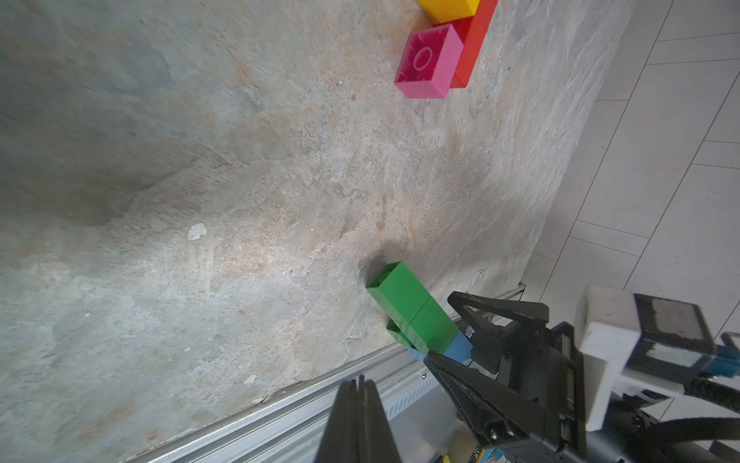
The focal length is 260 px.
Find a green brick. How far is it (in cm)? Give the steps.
Position in the image: (397, 288)
Endpoints: (382, 307), (416, 278)
Size in the image = √((416 − 382)² + (307 − 278)²) = 45 px
Physical size ≈ 3.8 cm
Distance from the camera = focal length × physical size / size in the image = 260 × 3.8 / 45 = 22.0 cm
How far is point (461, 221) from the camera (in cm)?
31.2
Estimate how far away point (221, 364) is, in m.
0.16
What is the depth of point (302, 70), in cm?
13.2
